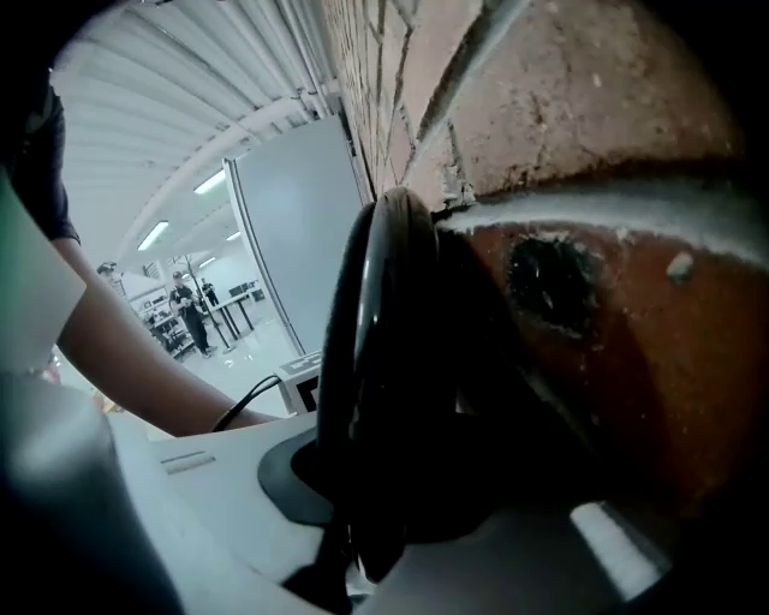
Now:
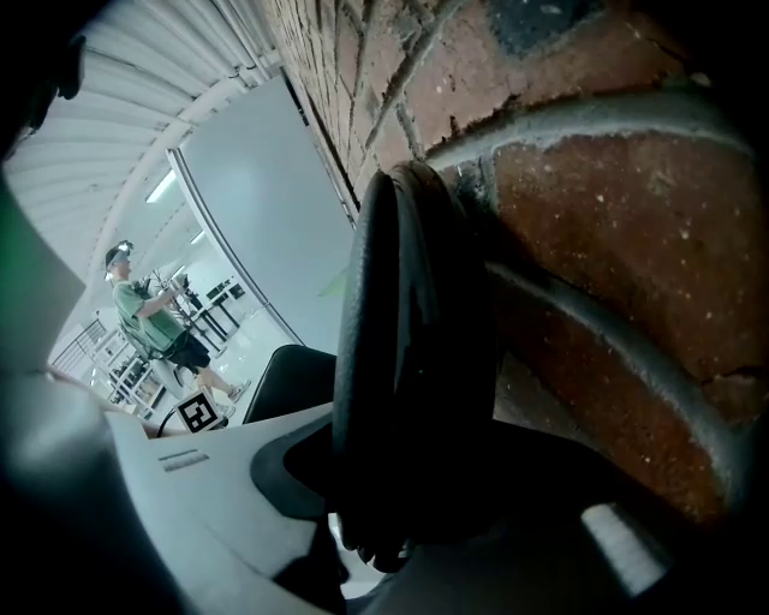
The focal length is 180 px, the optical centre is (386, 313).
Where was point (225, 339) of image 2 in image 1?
[236, 337]
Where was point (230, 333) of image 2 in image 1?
[242, 333]
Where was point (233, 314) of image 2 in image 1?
[250, 315]
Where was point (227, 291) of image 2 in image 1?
[250, 293]
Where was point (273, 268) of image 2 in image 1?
[300, 292]
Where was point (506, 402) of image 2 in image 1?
hidden
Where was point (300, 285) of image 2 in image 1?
[322, 313]
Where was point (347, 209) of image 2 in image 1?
hidden
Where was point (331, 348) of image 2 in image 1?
hidden
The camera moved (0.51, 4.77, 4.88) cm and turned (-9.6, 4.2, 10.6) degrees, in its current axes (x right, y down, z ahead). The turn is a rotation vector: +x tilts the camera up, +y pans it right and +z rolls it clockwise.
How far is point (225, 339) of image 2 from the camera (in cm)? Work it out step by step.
In image 1: (236, 337)
Lens distortion: too large to triangulate
Depth ≈ 283.4 cm
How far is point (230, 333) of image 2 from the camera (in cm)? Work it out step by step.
In image 1: (242, 333)
Lens distortion: too large to triangulate
Depth ≈ 298.1 cm
